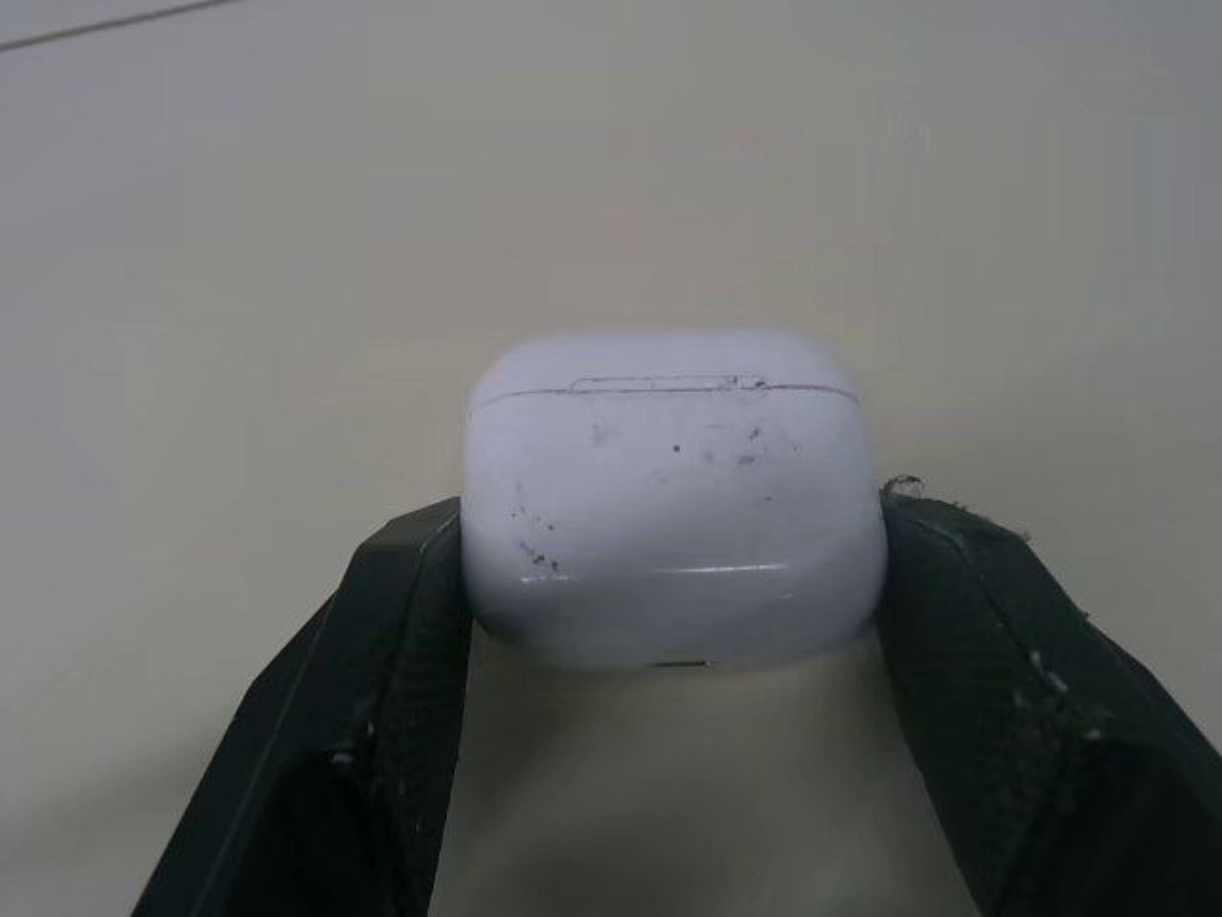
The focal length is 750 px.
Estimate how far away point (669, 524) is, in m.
0.080
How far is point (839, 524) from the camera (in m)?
0.083
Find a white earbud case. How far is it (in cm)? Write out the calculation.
Position in the image: (673, 501)
Endpoints: (463, 500), (879, 500)
Apparent size = 879 - 463 = 416 px
Real size: about 4.7 cm
Distance = focal length * real size / apparent size = 750 * 4.7 / 416 = 8.5 cm
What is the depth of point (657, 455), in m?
0.083
